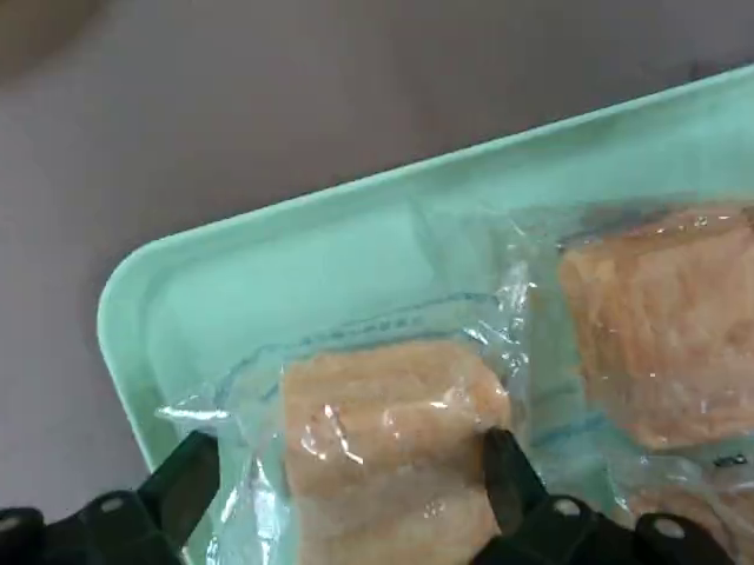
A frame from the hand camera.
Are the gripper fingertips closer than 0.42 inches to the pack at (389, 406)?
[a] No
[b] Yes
a
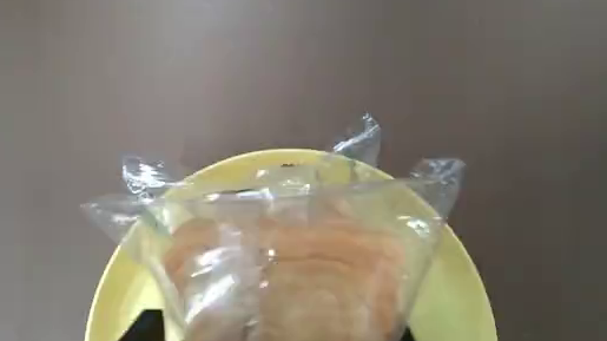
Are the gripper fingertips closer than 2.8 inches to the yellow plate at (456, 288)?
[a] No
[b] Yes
a
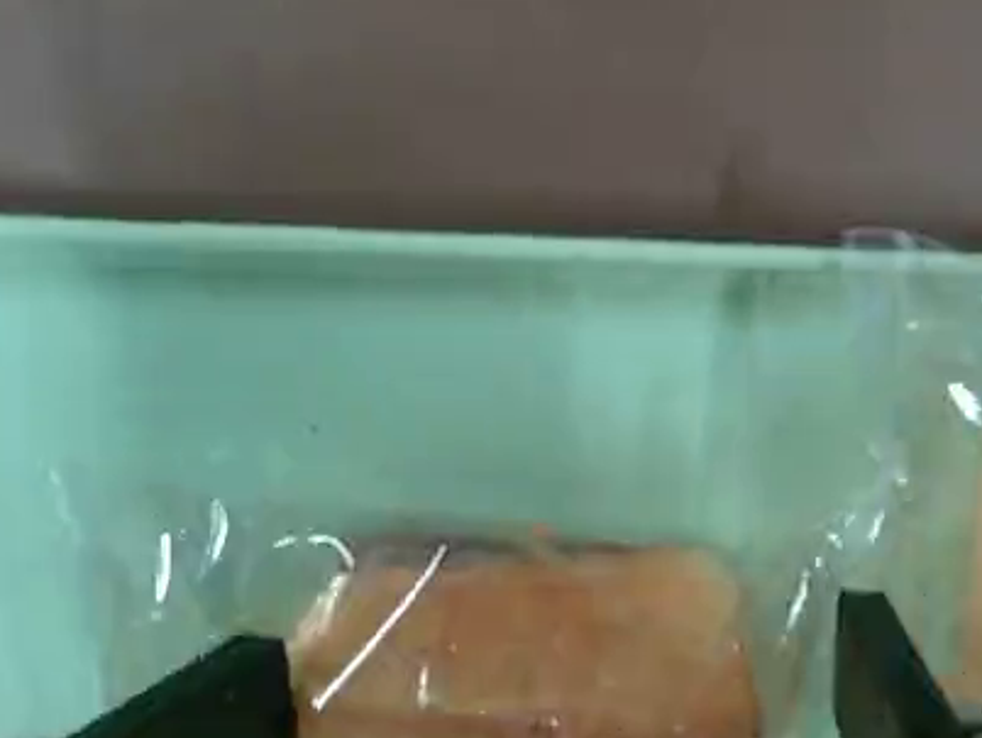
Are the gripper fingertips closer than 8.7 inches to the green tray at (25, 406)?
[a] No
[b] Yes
b
